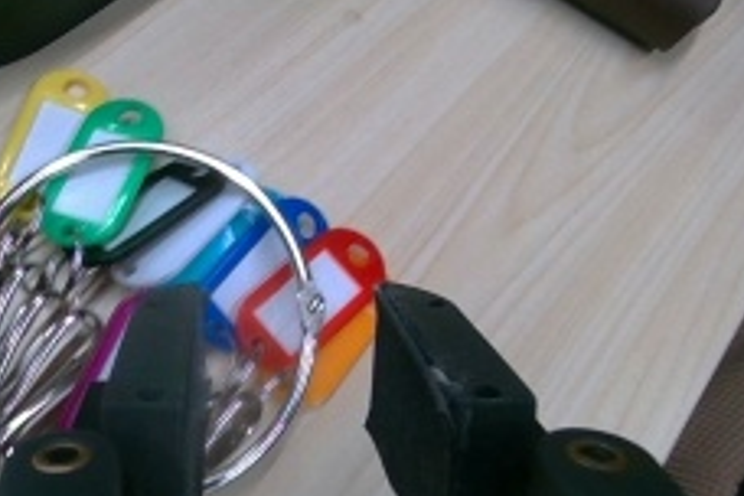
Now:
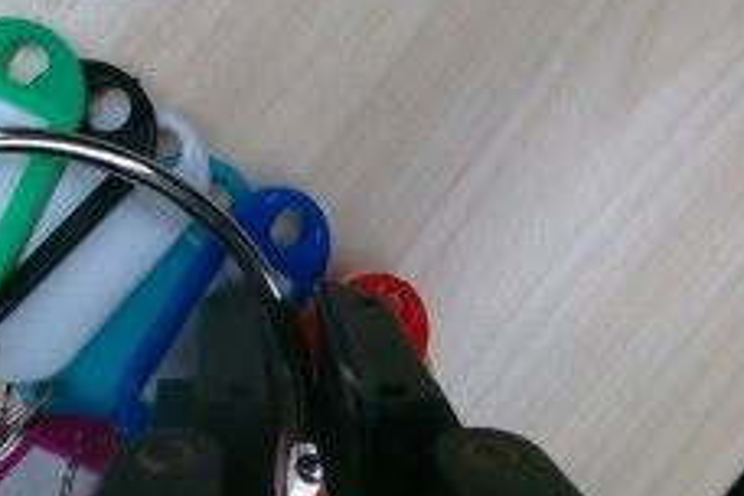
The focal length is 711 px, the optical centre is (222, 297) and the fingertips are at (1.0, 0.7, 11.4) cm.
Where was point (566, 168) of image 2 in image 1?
[484, 255]
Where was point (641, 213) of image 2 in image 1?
[537, 288]
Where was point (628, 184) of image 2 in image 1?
[524, 269]
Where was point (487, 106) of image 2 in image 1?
[431, 216]
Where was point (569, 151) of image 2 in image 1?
[484, 246]
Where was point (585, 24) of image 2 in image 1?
[481, 184]
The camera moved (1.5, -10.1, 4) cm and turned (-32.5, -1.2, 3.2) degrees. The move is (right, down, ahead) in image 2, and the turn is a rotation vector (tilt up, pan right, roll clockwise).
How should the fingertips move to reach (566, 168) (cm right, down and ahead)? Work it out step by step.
In image 1: (484, 255)
Lens distortion: small
Corrected for the turn = (484, 255) rotated by (32.5, 1.2, -3.2) degrees = (550, -241)
Shift in y = -241 - 168 = -409 px
Pixels from centre = -241 - 297 = -538 px
Depth = (focal length · move down - pixels from centre · move ahead) / shift = (711 · (-10.1) - (-538) · 4) / (-409) = (-7181.1 - (-2152)) / (-409) = -5029.1 / (-409) = 12.3 cm
Right of the camera = (x - centre x) · depth / focal length = (566 - 222) · 12.3 / 711 = 6.0 cm
Down from the camera = (y - centre y) · depth / focal length = (168 - 297) · 12.3 / 711 = -2.2 cm
Offset = (right, down, depth) - fingertips = (6.0, -2.2, 12.3) - (1.0, 0.7, 11.4) = (5.0, -2.9, 0.9) cm
Between the fingers? no
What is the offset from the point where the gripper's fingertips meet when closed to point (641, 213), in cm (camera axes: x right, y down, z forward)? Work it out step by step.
In image 1: (537, 288)
Lens distortion: small
Corrected for the turn = (537, 288) rotated by (32.5, 1.2, -3.2) degrees = (608, -196)
Shift in y = -196 - 213 = -409 px
Pixels from centre = -196 - 297 = -493 px
Depth = (focal length · move down - pixels from centre · move ahead) / shift = (711 · (-10.1) - (-493) · 4) / (-409) = (-7181.1 - (-1972)) / (-409) = -5209.1 / (-409) = 12.7 cm
Right of the camera = (x - centre x) · depth / focal length = (641 - 222) · 12.7 / 711 = 7.5 cm
Down from the camera = (y - centre y) · depth / focal length = (213 - 297) · 12.7 / 711 = -1.5 cm
Offset = (right, down, depth) - fingertips = (7.5, -1.5, 12.7) - (1.0, 0.7, 11.4) = (6.5, -2.2, 1.3) cm
Between the fingers? no
